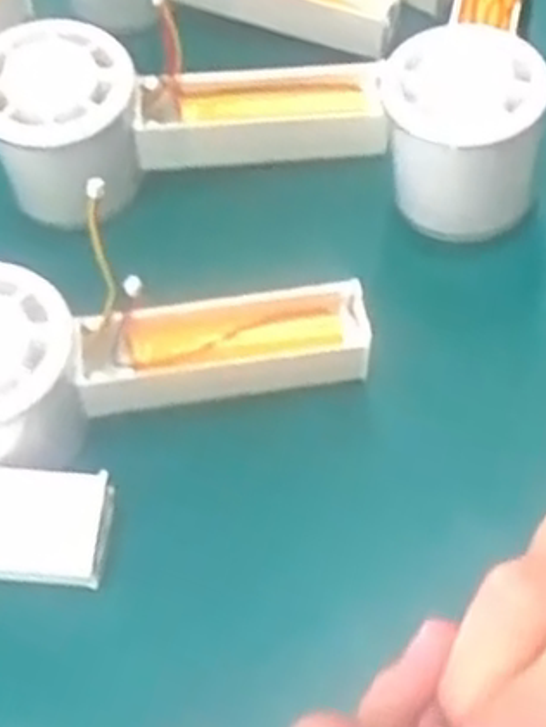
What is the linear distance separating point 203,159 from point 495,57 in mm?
118

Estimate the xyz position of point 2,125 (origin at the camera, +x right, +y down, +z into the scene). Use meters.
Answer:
(-0.093, -0.083, 0.399)

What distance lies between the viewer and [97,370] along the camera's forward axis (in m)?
0.371

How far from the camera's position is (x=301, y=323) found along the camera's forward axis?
1.256ft

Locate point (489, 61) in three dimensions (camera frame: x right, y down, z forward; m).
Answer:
(0.075, -0.105, 0.388)

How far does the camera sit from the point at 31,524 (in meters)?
0.368

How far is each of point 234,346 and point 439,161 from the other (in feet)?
0.309

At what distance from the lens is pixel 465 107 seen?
1.241ft

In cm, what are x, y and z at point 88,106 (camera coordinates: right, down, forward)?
(-6.4, -9.0, 40.1)

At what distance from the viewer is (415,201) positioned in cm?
40.5

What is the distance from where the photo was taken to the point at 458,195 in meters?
0.397

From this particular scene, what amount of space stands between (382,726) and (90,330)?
181 millimetres

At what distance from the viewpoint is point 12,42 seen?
16.27 inches

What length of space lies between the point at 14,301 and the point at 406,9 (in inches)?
8.43

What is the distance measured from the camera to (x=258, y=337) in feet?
1.250

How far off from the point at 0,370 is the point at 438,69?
17.7cm

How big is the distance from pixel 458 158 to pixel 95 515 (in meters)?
0.167

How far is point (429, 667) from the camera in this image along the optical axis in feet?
0.832
